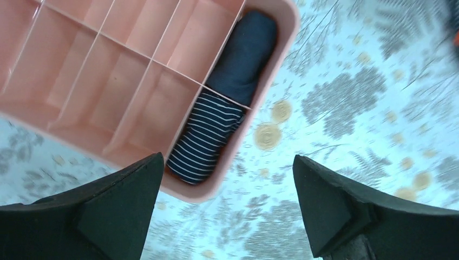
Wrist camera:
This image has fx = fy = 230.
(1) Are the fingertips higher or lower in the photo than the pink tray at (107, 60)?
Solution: The fingertips are lower in the photo.
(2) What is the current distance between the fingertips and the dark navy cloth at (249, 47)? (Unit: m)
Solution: About 0.160 metres.
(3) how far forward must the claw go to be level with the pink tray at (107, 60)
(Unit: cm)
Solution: Roughly 17.1 centimetres.
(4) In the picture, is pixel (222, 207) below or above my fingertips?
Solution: In the picture, pixel (222, 207) is below the fingertips.
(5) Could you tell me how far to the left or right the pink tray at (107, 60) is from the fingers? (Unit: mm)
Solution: About 151 millimetres left, I think.
